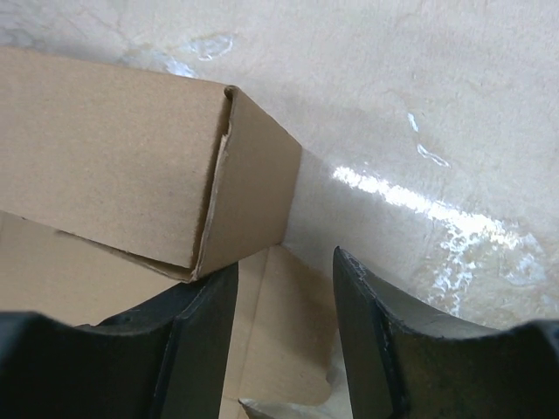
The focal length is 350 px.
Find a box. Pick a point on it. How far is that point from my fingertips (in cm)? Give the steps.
Where the fingertips would meet: pixel (283, 256), depth: about 14.9 cm
Box: pixel (166, 169), depth: about 9.4 cm
Forward = object depth - fingertip depth = 9.4 - 14.9 = -5.5 cm
Right of the fingertips: about -3.1 cm
Down from the fingertips: about -3.0 cm
Distance = sqrt(forward^2 + right^2 + down^2) = sqrt((-5.5)^2 + (-3.1)^2 + (-3.0)^2) = 7.0 cm
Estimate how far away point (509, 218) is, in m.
0.160
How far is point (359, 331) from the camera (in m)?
0.094
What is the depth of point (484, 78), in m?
0.162
